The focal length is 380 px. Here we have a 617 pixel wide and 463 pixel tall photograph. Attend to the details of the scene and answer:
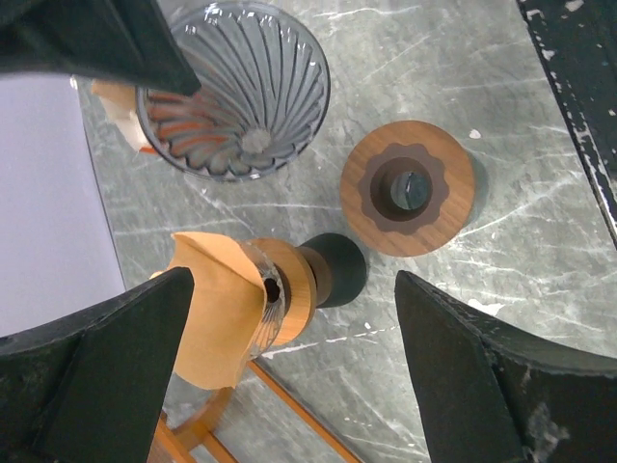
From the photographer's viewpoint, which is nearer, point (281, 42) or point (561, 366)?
point (561, 366)

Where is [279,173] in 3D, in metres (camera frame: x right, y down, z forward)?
(-0.038, -0.081, 0.505)

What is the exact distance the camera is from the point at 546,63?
0.343m

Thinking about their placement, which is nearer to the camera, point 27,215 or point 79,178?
point 27,215

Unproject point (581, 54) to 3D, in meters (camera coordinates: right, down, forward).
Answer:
(0.241, -0.158, 0.328)

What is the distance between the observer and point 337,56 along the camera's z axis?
449mm

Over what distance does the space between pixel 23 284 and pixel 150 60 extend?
0.569 m

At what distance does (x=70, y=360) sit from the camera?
0.245 ft

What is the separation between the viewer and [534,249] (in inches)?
14.11

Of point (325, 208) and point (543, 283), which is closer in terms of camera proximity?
point (543, 283)

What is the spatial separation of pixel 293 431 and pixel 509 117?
472mm

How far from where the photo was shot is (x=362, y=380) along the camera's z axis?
1.519 ft

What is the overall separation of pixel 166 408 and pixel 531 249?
0.632 metres

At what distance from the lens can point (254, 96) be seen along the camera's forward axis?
25.4 cm

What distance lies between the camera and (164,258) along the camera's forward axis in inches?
25.20

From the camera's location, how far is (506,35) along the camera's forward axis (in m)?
0.357

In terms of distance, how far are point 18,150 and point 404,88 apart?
2.159 ft

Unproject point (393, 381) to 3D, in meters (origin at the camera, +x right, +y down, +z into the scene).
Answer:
(0.101, 0.173, 0.442)

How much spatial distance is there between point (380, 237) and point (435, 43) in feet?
0.786

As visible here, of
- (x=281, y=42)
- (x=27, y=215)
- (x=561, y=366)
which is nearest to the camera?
(x=561, y=366)

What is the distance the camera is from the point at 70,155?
728 millimetres

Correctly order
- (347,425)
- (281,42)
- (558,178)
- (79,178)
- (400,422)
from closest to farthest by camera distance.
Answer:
(281,42), (558,178), (400,422), (347,425), (79,178)

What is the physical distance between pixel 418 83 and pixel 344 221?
17.4 cm
